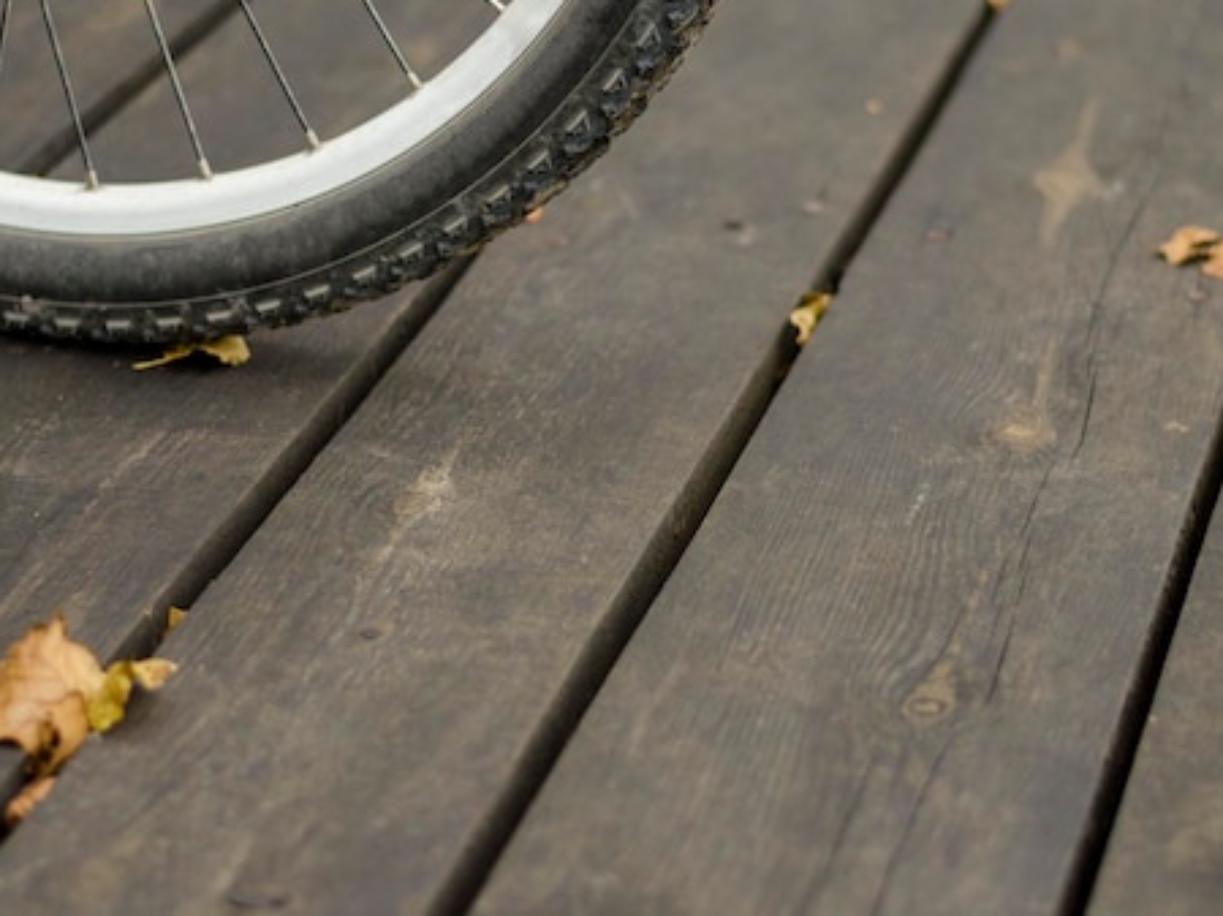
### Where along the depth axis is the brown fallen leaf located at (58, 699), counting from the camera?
1.36 m.

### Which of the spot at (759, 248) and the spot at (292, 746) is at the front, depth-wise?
The spot at (292, 746).

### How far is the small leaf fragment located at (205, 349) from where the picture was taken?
1.54 m.

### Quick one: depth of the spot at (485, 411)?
1.53 m.

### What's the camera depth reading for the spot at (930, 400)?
1.54 m.

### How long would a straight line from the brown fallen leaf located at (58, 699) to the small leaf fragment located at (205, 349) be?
0.23 m.

